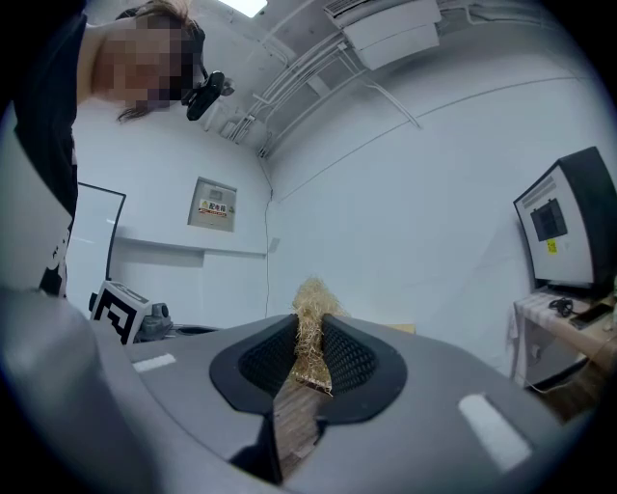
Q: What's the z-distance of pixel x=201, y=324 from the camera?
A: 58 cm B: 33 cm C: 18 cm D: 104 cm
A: D
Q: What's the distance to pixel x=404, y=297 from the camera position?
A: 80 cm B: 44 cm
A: A
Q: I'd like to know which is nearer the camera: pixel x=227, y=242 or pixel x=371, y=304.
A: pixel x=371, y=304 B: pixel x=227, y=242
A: A
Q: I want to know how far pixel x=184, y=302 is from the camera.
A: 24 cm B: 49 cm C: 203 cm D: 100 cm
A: D
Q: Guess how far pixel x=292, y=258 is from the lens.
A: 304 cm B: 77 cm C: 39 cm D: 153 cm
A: D
